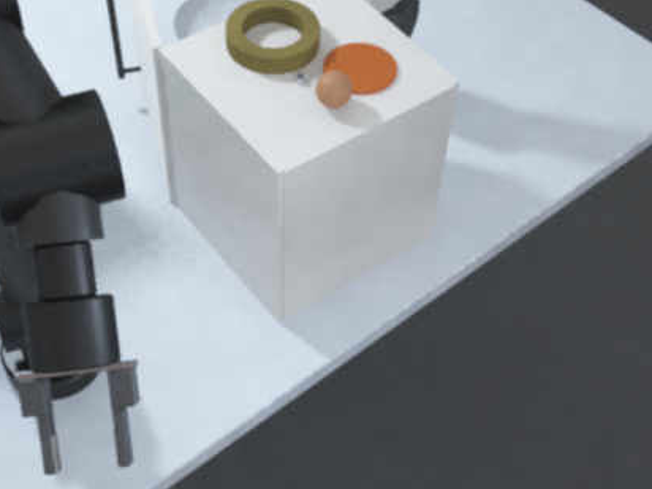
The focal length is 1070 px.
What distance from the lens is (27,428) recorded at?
1.28 m

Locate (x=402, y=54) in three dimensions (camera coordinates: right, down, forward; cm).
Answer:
(9.3, -22.9, 132.4)

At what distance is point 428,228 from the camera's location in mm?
1482

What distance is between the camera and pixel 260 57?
127.5 centimetres

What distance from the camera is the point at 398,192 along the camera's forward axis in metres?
1.37

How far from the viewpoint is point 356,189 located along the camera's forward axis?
1304 mm

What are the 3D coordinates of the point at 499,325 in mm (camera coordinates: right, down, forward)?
(368, 172, 2286)

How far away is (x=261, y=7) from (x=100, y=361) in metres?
0.61

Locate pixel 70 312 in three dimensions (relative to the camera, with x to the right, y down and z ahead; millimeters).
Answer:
(-207, 55, 863)

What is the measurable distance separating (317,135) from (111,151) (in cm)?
39.9

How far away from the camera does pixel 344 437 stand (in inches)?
82.45

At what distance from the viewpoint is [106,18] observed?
178.6cm

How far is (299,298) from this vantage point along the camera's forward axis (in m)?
1.39

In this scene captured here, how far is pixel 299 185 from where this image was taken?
122.5cm
